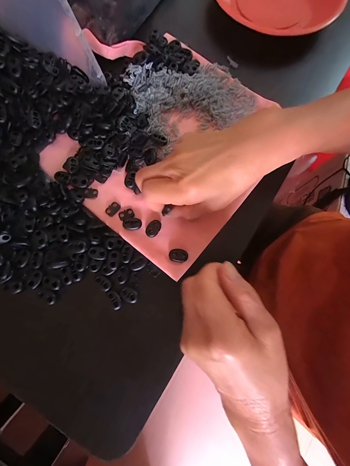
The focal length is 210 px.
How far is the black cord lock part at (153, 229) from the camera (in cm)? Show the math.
Edges: (158, 220), (148, 236)
True size ≈ 2.3 cm
Apparent size = √((158 - 148)² + (236 - 220)²) = 19 px
Distance = focal length × true size / apparent size = 210 × 2.3 / 19 = 25.4 cm
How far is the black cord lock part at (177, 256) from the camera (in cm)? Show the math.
Edges: (168, 255), (188, 255)
True size ≈ 2.3 cm
Apparent size = 188 - 168 = 20 px
Distance = focal length × true size / apparent size = 210 × 2.3 / 20 = 24.1 cm
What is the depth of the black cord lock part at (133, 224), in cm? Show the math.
Edges: (122, 224), (141, 224)
True size ≈ 2.3 cm
Apparent size = 141 - 122 = 19 px
Distance = focal length × true size / apparent size = 210 × 2.3 / 19 = 25.4 cm
